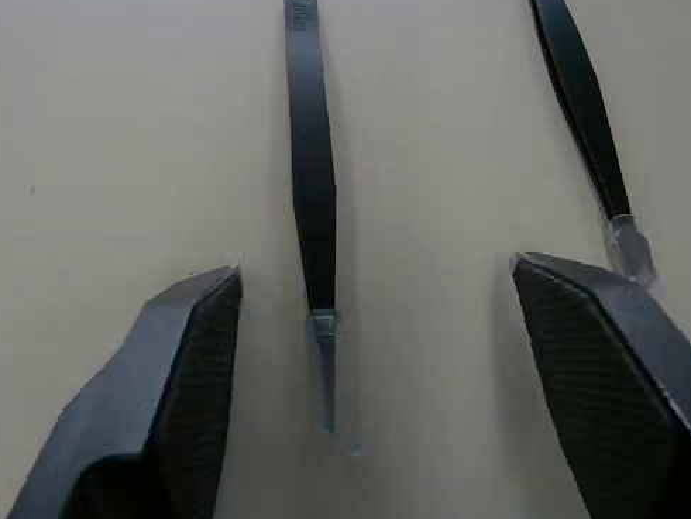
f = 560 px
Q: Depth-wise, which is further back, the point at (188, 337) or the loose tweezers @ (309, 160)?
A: loose tweezers @ (309, 160)
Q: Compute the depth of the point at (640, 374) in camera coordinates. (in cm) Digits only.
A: 6.3
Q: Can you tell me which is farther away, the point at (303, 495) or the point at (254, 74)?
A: point at (254, 74)
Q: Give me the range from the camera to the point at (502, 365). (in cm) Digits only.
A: 10.4
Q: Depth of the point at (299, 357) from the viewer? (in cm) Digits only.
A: 9.9
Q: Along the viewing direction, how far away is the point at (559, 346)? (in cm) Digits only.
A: 8.3
